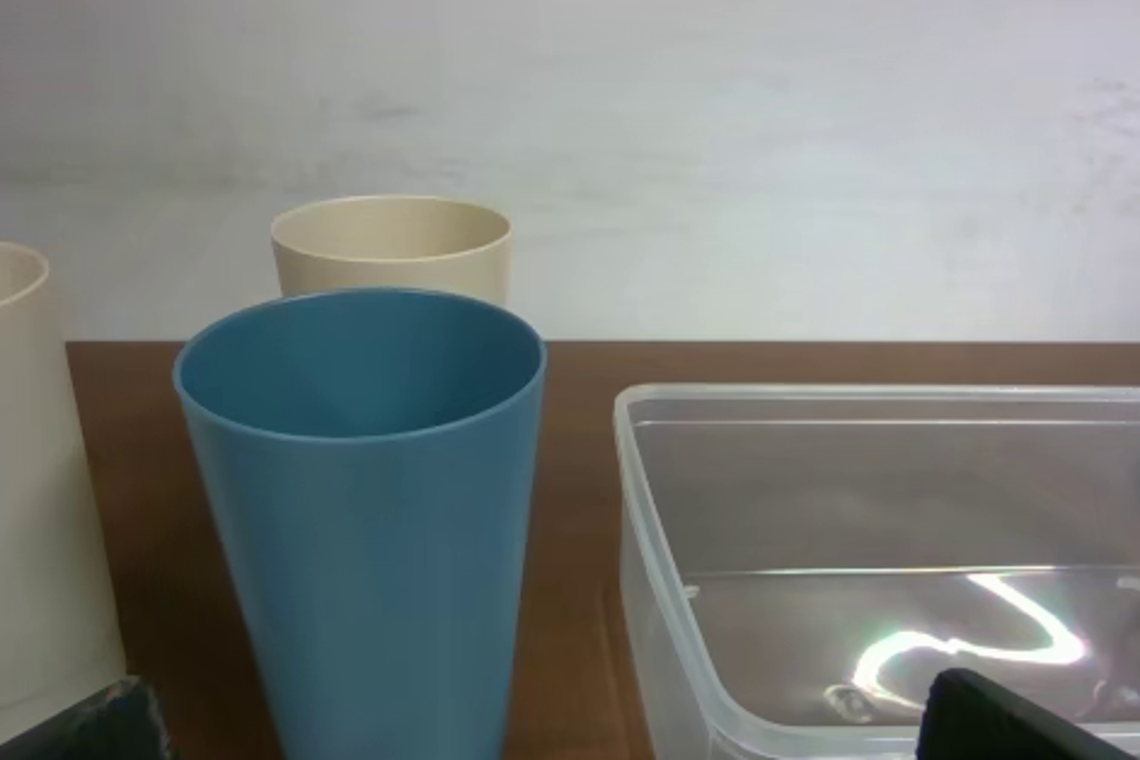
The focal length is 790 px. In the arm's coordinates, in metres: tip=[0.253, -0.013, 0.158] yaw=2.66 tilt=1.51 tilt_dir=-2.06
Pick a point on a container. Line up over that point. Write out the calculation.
Container: pixel (1039, 536)
Spot straight below the gripper: below the image
Error right in the image ~ 0.249 m
Error up in the image ~ 0.247 m
Image right, in the arm's axes = (cos(yaw), sin(yaw)) = (cos(2.66), sin(2.66)) = (-0.886, 0.463)
Image up, in the arm's axes = (-sin(yaw), cos(yaw)) = (-0.463, -0.886)
Move = error right * image right + error up * image up = 0.249 * (-0.886, 0.463) + 0.247 * (-0.463, -0.886) = (-0.335, -0.104) m
New position = tip + move = (0.253, -0.013) + (-0.335, -0.104) = (-0.082, -0.117) m
Distance to move = sqrt((-0.335)**2 + (-0.104)**2) = 0.351 m
Lined up before moving (within 0.02 m)? 0.351 >= 0.02, so no
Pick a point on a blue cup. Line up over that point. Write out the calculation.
Blue cup: pixel (361, 390)
Spot straight below the gripper: below the image
Error right in the image ~ -0.058 m
Error up in the image ~ 0.156 m
Image right, in the arm's axes = (cos(yaw), sin(yaw)) = (cos(2.66), sin(2.66)) = (-0.886, 0.463)
Image up, in the arm's axes = (-sin(yaw), cos(yaw)) = (-0.463, -0.886)
Move = error right * image right + error up * image up = -0.058 * (-0.886, 0.463) + 0.156 * (-0.463, -0.886) = (-0.021, -0.165) m
New position = tip + move = (0.253, -0.013) + (-0.021, -0.165) = (0.232, -0.178) m
Distance to move = sqrt((-0.021)**2 + (-0.165)**2) = 0.166 m
Lined up before moving (within 0.02 m)? 0.166 >= 0.02, so no
